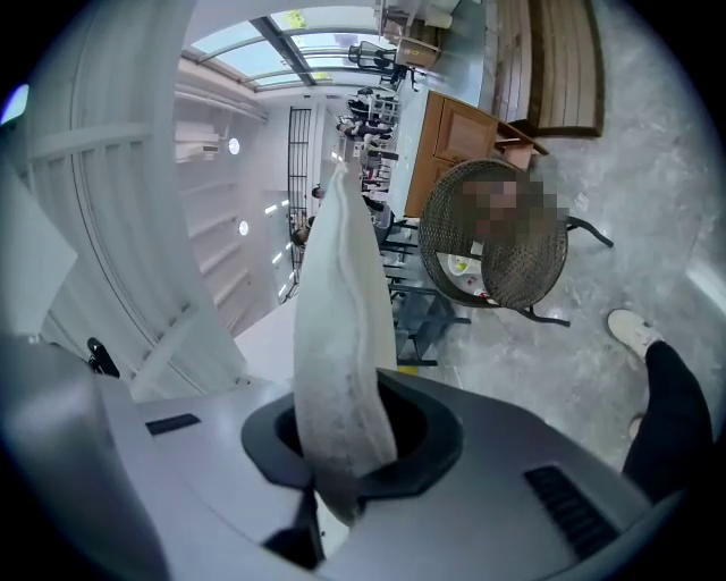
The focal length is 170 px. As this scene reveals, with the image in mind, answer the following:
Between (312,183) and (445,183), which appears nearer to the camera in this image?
(445,183)

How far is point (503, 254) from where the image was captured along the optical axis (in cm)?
54.3

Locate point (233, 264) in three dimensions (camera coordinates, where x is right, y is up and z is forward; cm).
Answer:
(-501.5, 85.3, 575.9)

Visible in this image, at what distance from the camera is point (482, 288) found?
3.439 ft

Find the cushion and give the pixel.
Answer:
(340, 318)

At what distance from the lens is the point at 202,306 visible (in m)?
1.568

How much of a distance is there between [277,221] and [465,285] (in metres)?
7.843

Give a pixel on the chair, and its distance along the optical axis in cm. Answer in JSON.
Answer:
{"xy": [498, 238], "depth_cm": 56.7}

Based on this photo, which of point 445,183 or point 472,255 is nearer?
point 445,183

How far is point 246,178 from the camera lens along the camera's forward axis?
16.768 feet

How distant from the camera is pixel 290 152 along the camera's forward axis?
5.208 meters

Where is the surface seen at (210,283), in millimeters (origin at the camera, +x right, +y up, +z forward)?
(-5204, 125, 4776)

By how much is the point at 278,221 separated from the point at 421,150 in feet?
25.805

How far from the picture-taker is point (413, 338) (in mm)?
1814

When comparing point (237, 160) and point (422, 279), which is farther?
point (237, 160)

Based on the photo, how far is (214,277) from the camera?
4.964m

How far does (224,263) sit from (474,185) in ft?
24.055

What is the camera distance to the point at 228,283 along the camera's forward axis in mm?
5590

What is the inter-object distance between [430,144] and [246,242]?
763.1 cm
